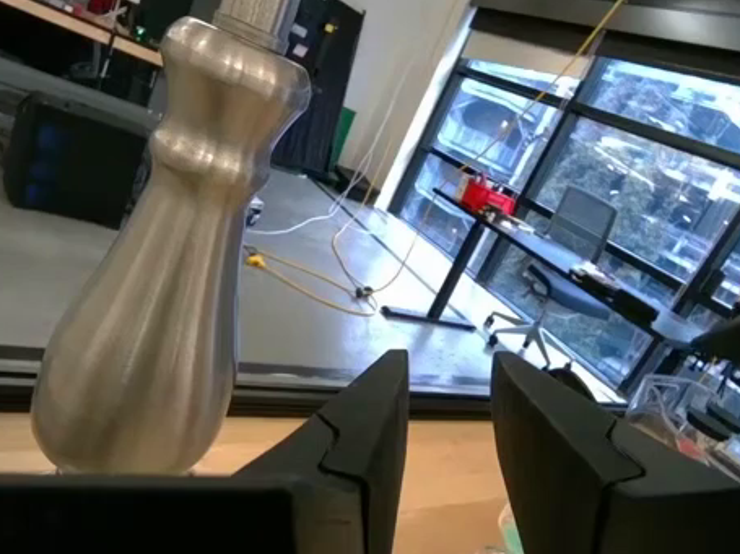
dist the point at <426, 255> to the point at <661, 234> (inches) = 71.4
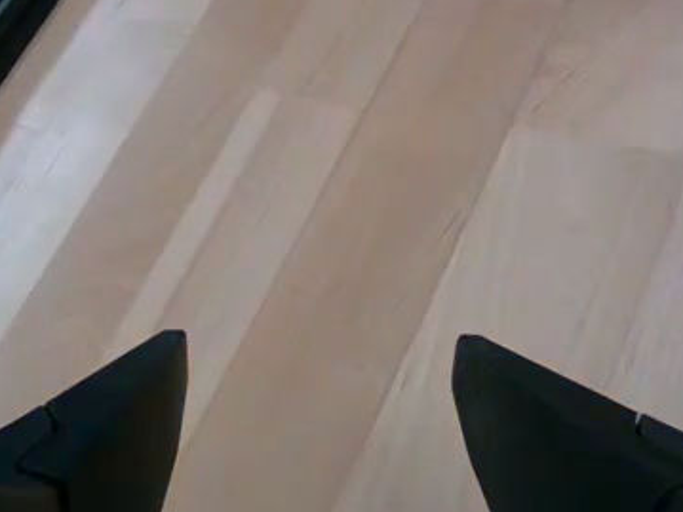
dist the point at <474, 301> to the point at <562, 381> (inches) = 3.3
